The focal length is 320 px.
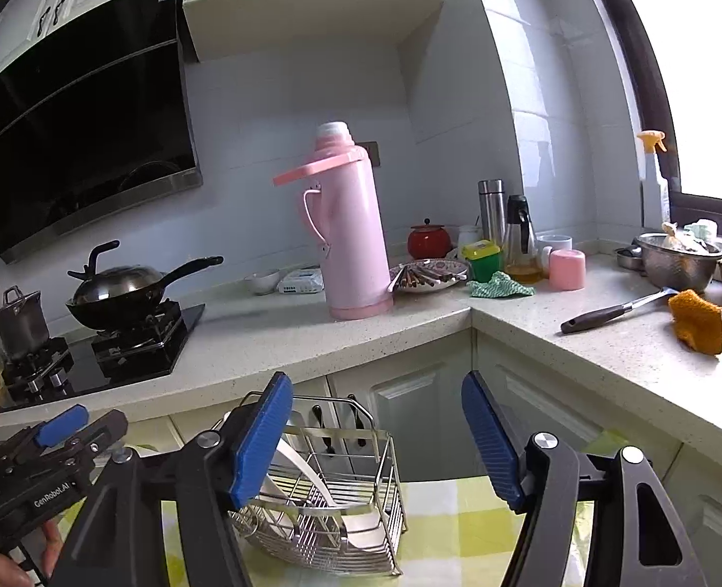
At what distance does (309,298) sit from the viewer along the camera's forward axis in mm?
782

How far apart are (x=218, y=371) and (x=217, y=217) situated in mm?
628

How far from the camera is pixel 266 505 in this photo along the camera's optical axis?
169mm

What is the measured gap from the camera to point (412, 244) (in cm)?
95.0

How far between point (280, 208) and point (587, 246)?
0.964m

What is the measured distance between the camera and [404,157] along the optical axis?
1.067 m

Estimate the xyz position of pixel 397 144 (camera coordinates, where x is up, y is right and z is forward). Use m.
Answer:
(0.538, 0.127, 1.048)

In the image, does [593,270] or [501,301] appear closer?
[501,301]

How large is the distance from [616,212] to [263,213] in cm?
109.5

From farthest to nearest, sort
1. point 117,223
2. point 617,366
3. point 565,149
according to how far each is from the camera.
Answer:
point 117,223
point 565,149
point 617,366

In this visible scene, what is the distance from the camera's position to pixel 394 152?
1.052 meters

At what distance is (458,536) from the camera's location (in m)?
0.236

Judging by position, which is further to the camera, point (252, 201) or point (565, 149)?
point (252, 201)

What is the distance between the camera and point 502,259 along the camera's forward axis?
2.119 ft

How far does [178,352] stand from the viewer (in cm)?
55.5

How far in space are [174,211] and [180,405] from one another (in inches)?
27.79

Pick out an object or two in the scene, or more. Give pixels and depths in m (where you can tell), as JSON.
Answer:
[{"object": "counter", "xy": [385, 330], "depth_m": 0.526}, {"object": "orange cloth", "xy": [697, 320]}, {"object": "black-handled spatula", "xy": [615, 312], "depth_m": 0.368}, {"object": "wire dish rack", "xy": [334, 504]}]

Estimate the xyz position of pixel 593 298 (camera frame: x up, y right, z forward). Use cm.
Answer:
(-0.7, 43.2, 47.2)
